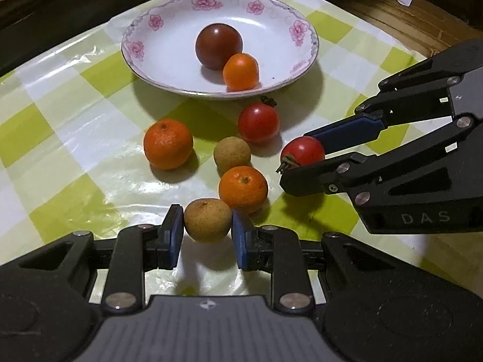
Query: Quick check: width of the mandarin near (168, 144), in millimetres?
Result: 34
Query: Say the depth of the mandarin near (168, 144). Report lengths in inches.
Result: 7.5
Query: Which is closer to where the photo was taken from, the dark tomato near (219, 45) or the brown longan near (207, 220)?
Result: brown longan
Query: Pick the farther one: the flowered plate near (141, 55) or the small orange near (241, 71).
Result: flowered plate
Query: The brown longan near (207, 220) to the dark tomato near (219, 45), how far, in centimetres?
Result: 15.2
